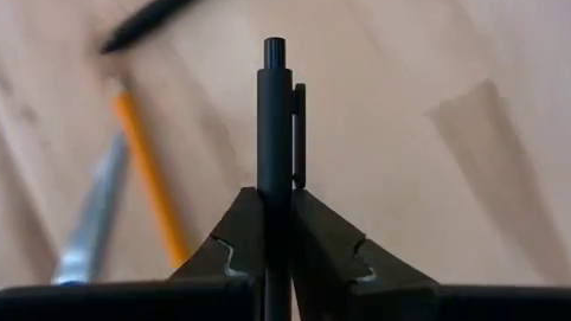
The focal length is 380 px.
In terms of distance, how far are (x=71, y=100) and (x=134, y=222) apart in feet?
0.21

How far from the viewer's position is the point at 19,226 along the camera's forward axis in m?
0.17

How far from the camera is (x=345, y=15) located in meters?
0.17

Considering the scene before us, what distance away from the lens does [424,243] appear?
0.558ft

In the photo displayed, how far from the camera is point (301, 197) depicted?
97 mm

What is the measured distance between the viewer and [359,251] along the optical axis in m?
0.07

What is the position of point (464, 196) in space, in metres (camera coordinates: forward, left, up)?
(0.170, -0.076, -0.015)

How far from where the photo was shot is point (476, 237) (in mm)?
170

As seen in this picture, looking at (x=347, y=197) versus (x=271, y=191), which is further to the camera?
(x=347, y=197)

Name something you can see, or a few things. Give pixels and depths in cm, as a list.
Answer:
- slim black pen (275, 115): 9.9 cm

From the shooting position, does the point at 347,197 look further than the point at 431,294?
Yes

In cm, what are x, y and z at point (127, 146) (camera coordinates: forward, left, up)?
(17.1, 7.3, 0.7)

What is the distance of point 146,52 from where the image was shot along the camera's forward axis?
172 mm

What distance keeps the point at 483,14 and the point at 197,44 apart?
0.13 m

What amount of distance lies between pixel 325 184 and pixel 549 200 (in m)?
0.09

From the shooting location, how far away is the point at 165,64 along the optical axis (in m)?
0.17

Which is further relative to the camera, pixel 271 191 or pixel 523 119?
pixel 523 119

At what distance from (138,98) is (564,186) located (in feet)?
0.62
